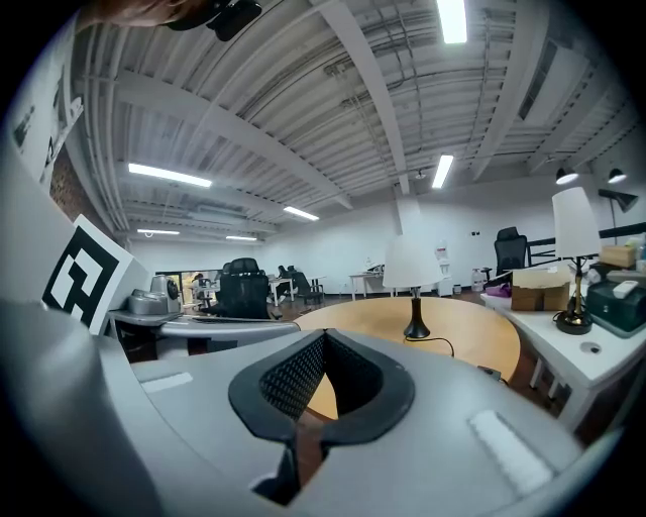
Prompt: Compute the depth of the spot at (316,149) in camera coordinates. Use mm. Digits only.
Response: 2322

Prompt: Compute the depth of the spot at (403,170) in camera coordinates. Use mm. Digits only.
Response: 2489

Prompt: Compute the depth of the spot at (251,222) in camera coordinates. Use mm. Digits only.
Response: 5077

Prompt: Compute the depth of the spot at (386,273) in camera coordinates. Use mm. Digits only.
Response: 522

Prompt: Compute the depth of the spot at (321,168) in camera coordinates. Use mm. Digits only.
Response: 2870

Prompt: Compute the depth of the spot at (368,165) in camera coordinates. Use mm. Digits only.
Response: 2873

